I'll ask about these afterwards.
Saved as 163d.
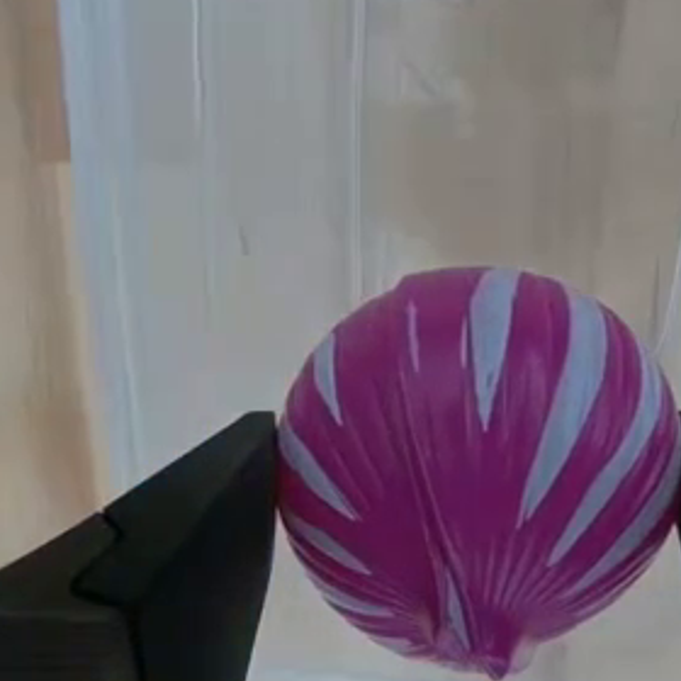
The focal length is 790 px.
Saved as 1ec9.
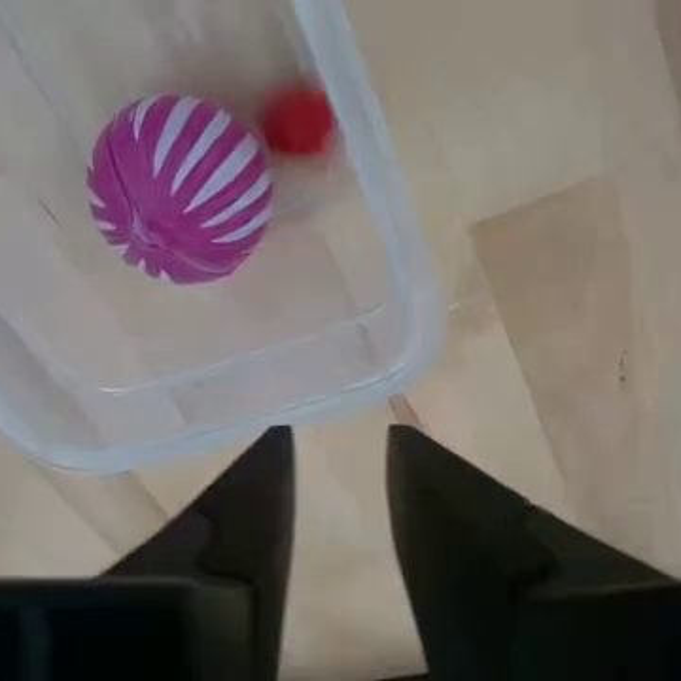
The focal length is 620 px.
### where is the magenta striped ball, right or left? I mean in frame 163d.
right

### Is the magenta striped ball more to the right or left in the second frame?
left

